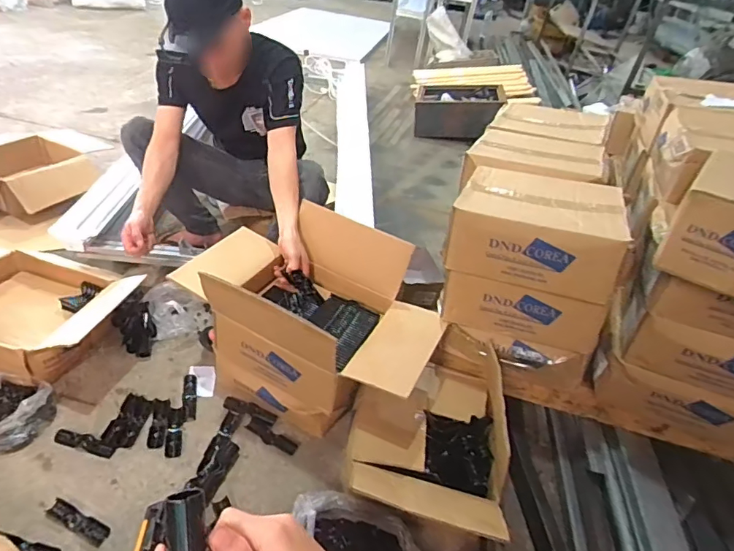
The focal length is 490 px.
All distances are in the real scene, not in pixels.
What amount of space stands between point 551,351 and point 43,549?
1021 mm

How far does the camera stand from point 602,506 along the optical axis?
101.5 cm

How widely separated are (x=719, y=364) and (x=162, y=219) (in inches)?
63.88

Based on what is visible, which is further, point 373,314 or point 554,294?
point 373,314

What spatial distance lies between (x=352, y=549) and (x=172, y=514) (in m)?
0.578

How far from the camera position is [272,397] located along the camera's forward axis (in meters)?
1.070

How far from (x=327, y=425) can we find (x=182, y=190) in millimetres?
851

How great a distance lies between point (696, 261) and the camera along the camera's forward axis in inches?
31.75

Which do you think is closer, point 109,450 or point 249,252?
point 109,450

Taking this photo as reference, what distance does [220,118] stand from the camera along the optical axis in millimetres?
1389

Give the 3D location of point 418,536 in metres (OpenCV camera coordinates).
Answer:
(0.095, 0.494, 0.925)

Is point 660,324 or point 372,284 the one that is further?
point 372,284

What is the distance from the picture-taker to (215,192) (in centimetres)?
159.8

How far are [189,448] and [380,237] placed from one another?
623mm

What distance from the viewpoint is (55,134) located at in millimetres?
1925

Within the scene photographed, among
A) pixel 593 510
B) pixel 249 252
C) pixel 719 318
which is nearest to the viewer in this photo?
pixel 719 318

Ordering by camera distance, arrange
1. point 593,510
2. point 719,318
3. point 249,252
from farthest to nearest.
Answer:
1. point 249,252
2. point 593,510
3. point 719,318

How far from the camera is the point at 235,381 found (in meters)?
1.097

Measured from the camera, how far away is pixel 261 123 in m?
1.326

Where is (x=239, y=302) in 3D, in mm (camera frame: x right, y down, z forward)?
(-248, 53, 929)

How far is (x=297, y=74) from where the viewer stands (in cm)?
127.2

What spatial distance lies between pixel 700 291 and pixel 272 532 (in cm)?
82.2

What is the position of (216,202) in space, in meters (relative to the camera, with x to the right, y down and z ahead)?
(-0.519, -0.249, 1.647)
